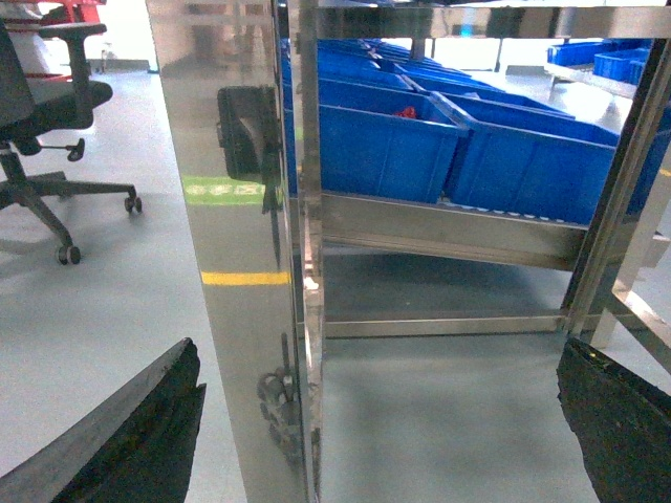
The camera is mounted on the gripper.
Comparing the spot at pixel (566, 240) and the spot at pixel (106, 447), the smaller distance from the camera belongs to the spot at pixel (106, 447).
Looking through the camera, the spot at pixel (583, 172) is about 865mm away.
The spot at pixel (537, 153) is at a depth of 834mm.
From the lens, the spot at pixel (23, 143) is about 1174mm away.
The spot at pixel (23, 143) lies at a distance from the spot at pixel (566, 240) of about 1422mm.
